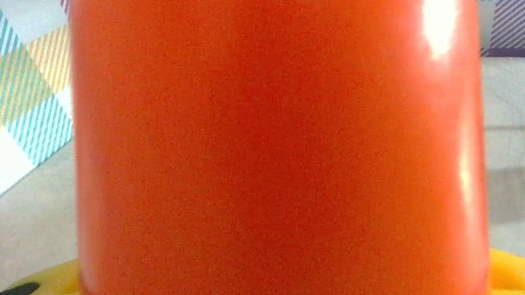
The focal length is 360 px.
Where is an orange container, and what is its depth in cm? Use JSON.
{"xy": [275, 36], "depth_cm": 4.7}
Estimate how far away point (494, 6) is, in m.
0.617
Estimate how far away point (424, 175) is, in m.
0.049
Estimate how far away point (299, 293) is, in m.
0.048
